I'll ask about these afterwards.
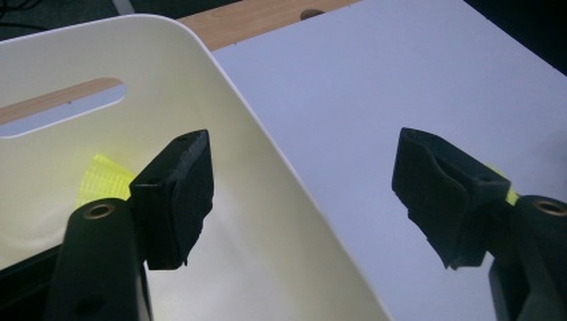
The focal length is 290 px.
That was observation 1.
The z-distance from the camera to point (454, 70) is 0.414 m.
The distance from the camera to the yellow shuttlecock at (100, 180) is 0.213 m.
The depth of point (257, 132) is 0.149 m.
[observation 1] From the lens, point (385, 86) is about 0.380 m away.
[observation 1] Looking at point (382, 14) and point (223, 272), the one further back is point (382, 14).
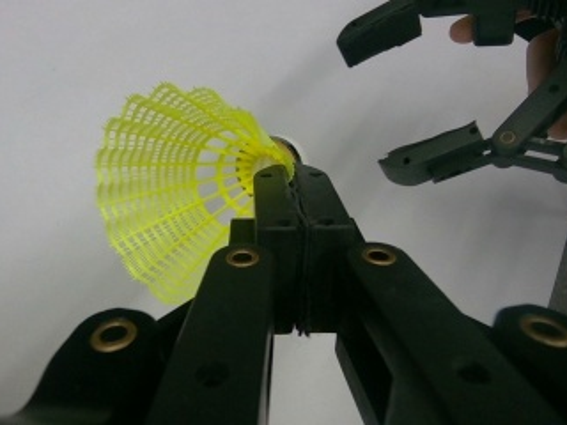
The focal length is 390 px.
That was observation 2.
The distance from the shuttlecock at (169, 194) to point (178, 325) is 0.085 m.
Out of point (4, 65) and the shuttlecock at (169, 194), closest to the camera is the shuttlecock at (169, 194).
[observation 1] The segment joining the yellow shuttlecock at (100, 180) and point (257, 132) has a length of 0.141 m.
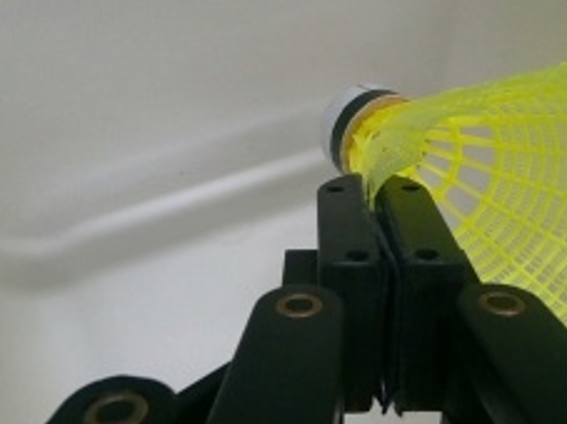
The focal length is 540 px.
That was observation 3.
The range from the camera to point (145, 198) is 0.216 m.
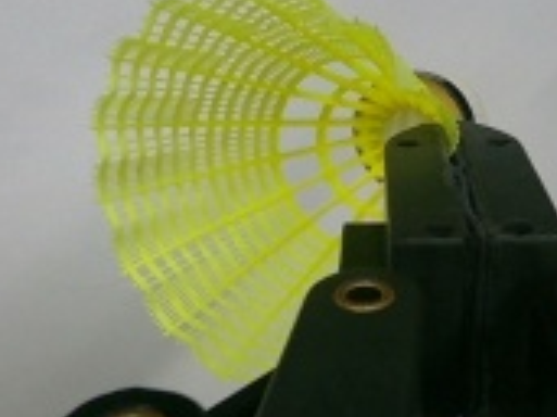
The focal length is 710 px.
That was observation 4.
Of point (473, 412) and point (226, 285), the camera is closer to point (473, 412).
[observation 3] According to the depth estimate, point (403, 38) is 0.187 m from the camera.
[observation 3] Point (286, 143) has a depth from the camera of 0.223 m.
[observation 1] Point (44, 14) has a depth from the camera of 1.280 m.
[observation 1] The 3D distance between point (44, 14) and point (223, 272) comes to 1.625 m.
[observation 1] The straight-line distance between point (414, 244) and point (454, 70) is 0.275 m.
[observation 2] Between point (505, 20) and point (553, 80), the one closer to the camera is point (553, 80).
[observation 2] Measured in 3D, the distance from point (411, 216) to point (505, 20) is 0.140 m.
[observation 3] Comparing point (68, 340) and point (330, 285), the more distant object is point (68, 340).
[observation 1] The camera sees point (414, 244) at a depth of 0.281 m.
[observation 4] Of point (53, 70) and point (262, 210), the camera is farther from point (53, 70).
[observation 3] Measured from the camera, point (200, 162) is 0.219 m away.
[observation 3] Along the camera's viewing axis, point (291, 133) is 0.223 m out.
